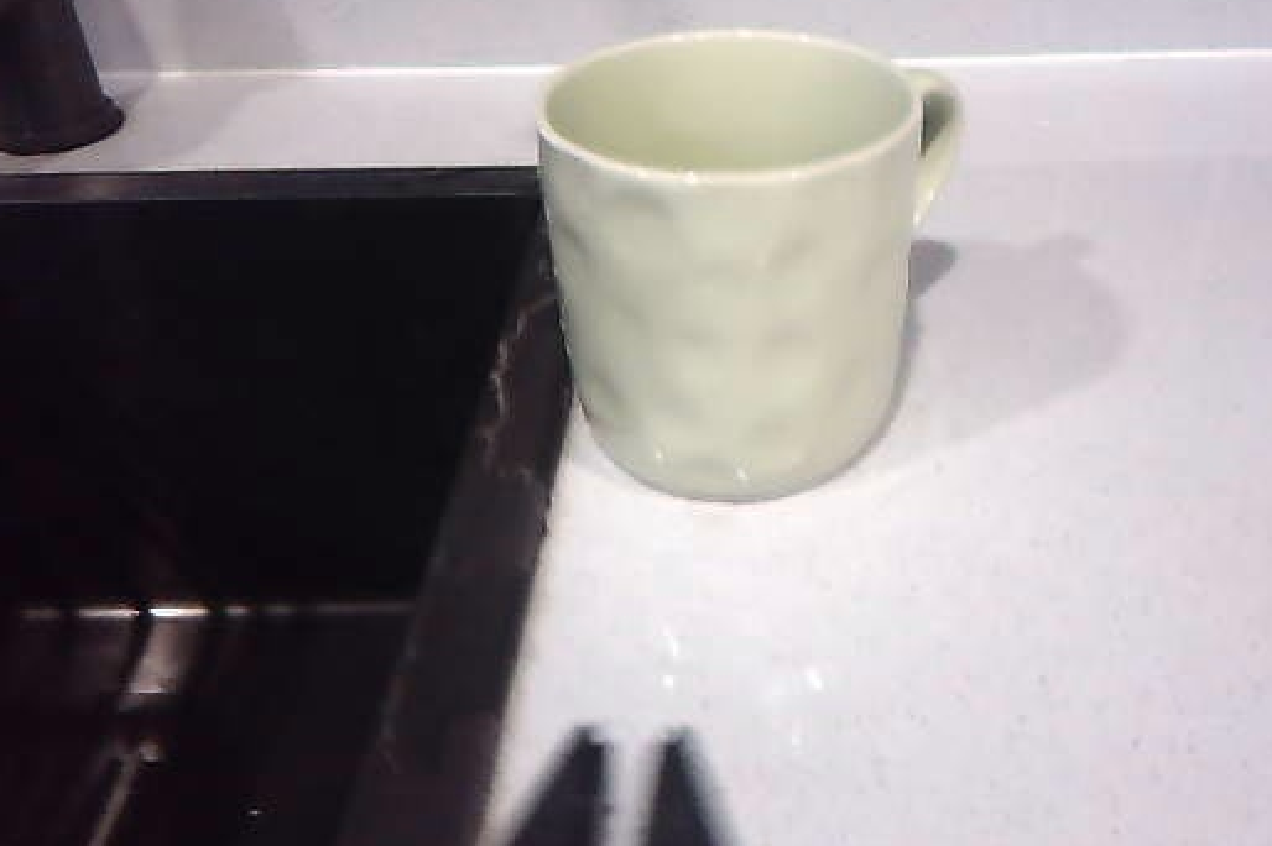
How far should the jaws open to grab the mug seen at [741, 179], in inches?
3.4 in

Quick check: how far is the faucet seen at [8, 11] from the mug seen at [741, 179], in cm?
35.1 cm

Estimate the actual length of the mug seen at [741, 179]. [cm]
13.0 cm

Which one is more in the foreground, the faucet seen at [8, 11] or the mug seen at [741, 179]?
the mug

